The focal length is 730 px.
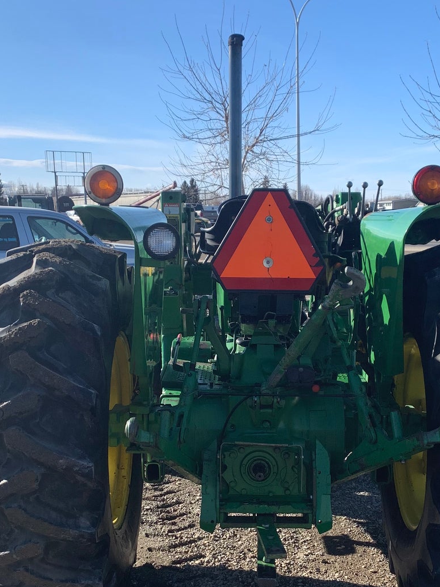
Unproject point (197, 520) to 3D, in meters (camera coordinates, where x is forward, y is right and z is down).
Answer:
(4.43, -0.14, 1.42)

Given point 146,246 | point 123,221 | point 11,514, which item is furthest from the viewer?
point 123,221

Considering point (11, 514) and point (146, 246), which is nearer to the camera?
point (11, 514)

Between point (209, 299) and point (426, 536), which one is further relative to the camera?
point (209, 299)

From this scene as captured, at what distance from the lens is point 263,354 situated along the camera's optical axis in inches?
137

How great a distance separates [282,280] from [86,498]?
1.18 meters

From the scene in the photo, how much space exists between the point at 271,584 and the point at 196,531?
1.52m

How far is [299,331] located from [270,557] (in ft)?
3.76

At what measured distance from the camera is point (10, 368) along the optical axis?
276 centimetres

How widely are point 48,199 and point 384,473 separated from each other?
14037 mm

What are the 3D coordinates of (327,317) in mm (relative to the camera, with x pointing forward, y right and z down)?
(2922, 434, 100)

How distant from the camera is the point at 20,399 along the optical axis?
2.70 m

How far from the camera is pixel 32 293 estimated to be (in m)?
2.90

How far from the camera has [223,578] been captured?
368 cm

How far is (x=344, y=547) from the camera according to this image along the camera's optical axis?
159 inches

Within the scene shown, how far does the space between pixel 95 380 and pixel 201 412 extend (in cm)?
60

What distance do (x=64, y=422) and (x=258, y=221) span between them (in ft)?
3.62

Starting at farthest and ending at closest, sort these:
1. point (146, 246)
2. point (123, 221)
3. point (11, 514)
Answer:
point (123, 221)
point (146, 246)
point (11, 514)

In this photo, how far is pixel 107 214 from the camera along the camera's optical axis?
387cm

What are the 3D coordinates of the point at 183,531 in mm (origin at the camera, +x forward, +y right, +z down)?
(4285, -223, 1441)

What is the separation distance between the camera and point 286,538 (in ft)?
13.8

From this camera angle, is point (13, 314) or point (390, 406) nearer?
point (13, 314)

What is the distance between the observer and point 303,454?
306cm
